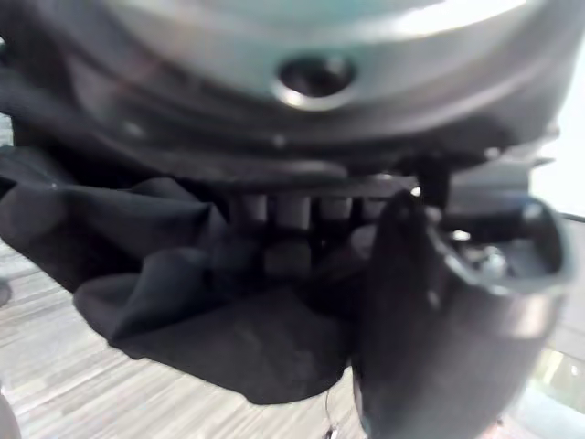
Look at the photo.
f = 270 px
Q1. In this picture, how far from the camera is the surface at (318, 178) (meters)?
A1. 0.060 m.

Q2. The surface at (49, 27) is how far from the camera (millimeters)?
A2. 41 mm.

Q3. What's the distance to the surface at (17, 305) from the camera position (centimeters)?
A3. 51.7 cm.

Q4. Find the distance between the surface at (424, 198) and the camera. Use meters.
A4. 0.056 m.

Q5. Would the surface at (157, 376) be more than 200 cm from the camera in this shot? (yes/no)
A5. No.

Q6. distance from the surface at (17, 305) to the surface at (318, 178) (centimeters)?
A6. 73.9 cm.

